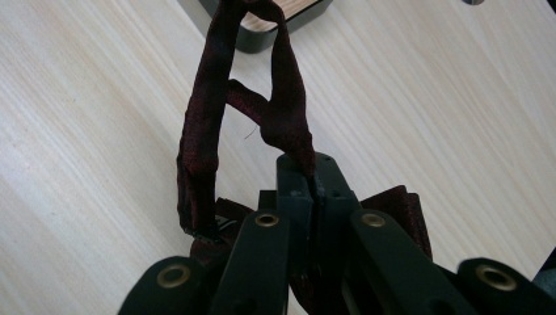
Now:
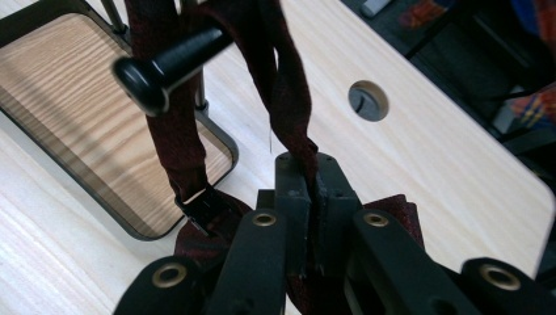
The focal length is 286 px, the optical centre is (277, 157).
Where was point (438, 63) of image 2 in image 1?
hidden
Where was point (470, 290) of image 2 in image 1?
on the gripper
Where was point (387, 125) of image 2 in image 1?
[482, 11]
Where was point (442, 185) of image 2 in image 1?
[523, 86]
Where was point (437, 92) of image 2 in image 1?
out of view
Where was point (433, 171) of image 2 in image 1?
[517, 69]
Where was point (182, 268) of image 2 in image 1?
on the gripper
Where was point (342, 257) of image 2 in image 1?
on the gripper
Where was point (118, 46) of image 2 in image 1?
out of view
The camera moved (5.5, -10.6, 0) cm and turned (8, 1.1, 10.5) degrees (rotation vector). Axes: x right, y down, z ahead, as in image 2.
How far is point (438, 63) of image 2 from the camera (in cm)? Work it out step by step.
Match in image 1: hidden, so can't triangulate
Depth by eye ≈ 121.8 cm
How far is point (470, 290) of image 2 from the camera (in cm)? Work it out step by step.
Match in image 1: it moves with the camera, so can't triangulate
Depth by eye ≈ 5.5 cm
